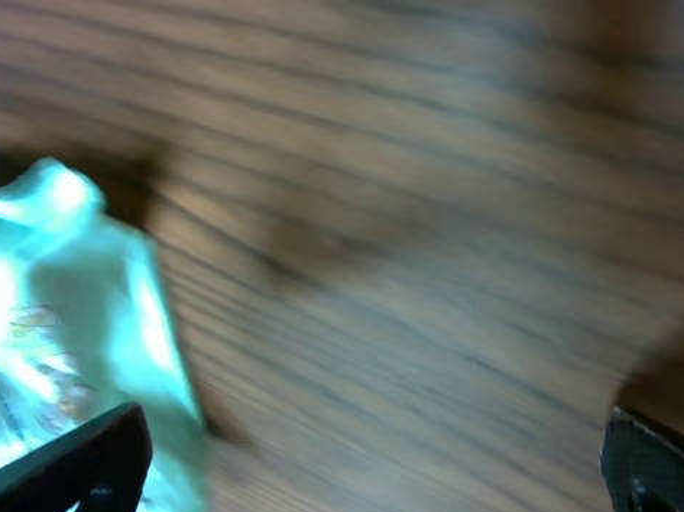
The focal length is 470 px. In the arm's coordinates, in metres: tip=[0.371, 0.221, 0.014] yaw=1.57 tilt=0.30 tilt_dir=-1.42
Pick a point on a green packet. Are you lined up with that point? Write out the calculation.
Green packet: pixel (45, 334)
Spot straight below the gripper: (397, 368)
Error right in the picture ≈ -0.081 m
Error up in the picture ≈ 0.007 m
Picture right, in the arm's axes = (cos(yaw), sin(yaw)) = (cos(1.57), sin(1.57)) = (0.001, 1.000)
Picture up, in the arm's axes = (-sin(yaw), cos(yaw)) = (-1.000, 0.001)
Move = error right * picture right + error up * picture up = -0.081 * (0.001, 1.000) + 0.007 * (-1.000, 0.001) = (-0.007, -0.081) m
Goal = tip + move = (0.371, 0.221) + (-0.007, -0.081) = (0.364, 0.140) m
Length of the move = sqrt((-0.007)^2 + (-0.081)^2) = 0.081 m
Lined up (within 0.02 m)? 0.081 >= 0.02, so no
